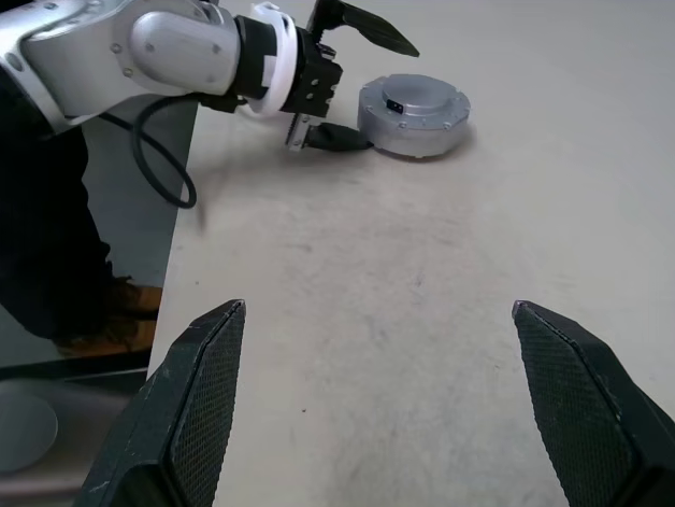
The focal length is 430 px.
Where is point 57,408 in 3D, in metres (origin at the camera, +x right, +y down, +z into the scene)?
(-0.233, 0.129, 0.349)

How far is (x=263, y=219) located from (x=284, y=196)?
2.8 cm

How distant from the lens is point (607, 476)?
2.65 inches

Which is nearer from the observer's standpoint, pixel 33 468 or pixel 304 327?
pixel 304 327

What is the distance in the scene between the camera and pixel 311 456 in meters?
0.186

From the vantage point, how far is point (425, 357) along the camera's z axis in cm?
22.1

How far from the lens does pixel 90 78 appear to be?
22.4cm

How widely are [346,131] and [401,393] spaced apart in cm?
22.4

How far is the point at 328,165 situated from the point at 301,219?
2.67 inches

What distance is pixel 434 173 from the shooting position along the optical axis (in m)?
0.341

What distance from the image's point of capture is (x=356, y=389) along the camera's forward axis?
0.683ft

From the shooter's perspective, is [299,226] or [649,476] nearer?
[649,476]

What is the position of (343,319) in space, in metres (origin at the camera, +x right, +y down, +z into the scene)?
(0.003, 0.037, 0.239)

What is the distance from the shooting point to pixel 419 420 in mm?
198

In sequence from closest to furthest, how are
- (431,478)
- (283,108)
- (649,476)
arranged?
(649,476) < (431,478) < (283,108)

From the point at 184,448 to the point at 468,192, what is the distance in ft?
0.976

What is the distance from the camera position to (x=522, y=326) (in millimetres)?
101
